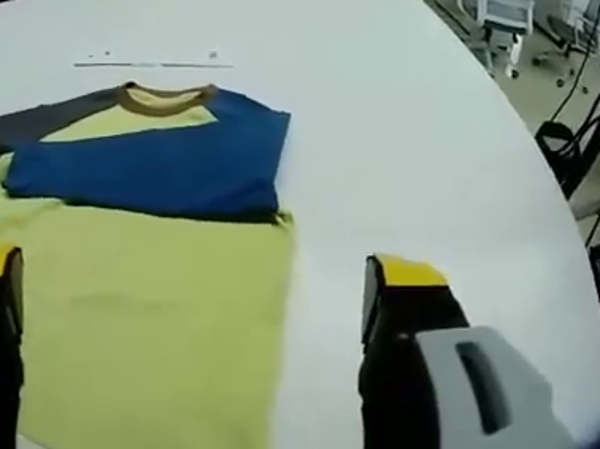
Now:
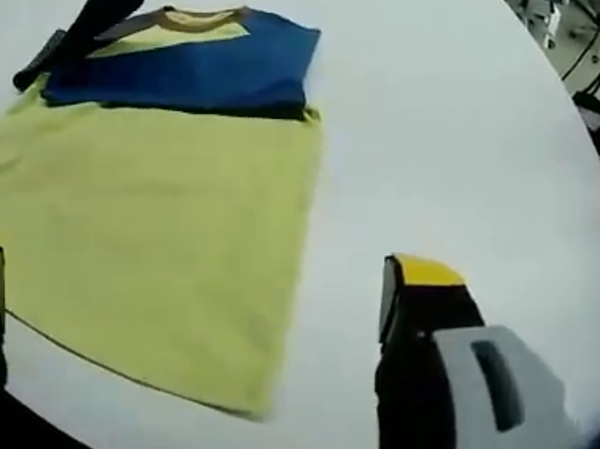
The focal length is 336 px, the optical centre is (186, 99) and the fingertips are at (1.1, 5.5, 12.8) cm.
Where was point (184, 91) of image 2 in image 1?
[150, 190]
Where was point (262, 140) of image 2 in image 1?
[233, 249]
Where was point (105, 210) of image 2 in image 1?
[77, 323]
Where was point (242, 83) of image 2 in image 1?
[210, 181]
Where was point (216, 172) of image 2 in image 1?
[188, 285]
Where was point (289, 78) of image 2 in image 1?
[260, 178]
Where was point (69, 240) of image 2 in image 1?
[44, 352]
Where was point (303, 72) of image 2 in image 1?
[275, 168]
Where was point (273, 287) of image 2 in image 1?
[253, 400]
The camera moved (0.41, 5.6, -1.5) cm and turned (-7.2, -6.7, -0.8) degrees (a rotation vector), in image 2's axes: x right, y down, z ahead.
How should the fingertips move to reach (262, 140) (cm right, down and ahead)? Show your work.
Same point in image 1: (233, 249)
Lens distortion: too large to triangulate
Depth by eye ≈ 27.3 cm
Right of the camera = (x − centre x) × depth ÷ focal length = (262 − 186) × 27.3 ÷ 336 = 6.2 cm
Down from the camera = (y − centre y) × depth ÷ focal length = (140 − 99) × 27.3 ÷ 336 = 3.3 cm
Offset = (right, down, depth) − fingertips = (6.2, 3.3, 27.3) − (1.1, 5.5, 12.8) = (5.1, -2.2, 14.5) cm
Between the fingers? no
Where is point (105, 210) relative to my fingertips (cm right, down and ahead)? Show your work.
Same point in image 1: (77, 323)
Lens distortion: too large to triangulate
Depth by eye ≈ 24.9 cm
Right of the camera ≈ -6.4 cm
Down from the camera ≈ 8.7 cm
Offset = (right, down, depth) − fingertips = (-6.4, 8.7, 24.9) − (1.1, 5.5, 12.8) = (-7.5, 3.2, 12.1) cm
Between the fingers? no
